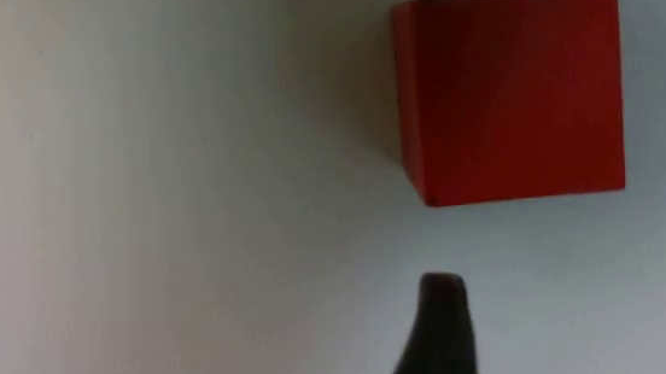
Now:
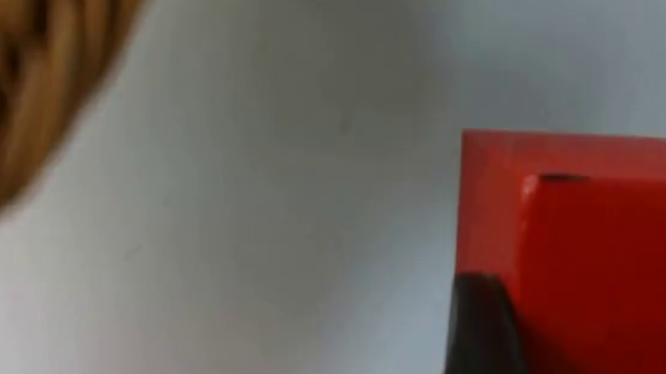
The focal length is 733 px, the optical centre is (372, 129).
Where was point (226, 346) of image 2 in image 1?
[250, 107]
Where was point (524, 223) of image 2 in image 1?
moved
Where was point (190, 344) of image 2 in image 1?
[215, 104]
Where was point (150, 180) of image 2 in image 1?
out of view
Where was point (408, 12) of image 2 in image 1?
out of view
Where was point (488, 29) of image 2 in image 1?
out of view
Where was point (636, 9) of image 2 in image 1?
out of view
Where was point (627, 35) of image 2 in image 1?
out of view
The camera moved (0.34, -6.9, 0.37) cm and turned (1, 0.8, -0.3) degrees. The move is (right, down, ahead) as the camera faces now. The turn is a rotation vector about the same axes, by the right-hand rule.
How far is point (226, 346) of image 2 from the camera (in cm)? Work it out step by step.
In image 1: (250, 107)
Lens distortion: small
Without the rotation = (250, 107) rotated by (-1, -0.8, 0.3) degrees = (240, 119)
Shift in y = 119 - 346 = -227 px
Pixels from centre = 119 - 129 = -10 px
Depth = (focal length * move down - pixels from centre * move ahead) / shift = (733 * (-6.9) - (-10) * 0.37) / (-227) = (-5057.7 - (-3.7)) / (-227) = -5054 / (-227) = 22.3 cm
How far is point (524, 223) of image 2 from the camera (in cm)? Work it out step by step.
In image 1: it moved, so can't triangulate
Estimated depth ~ 10.8 cm
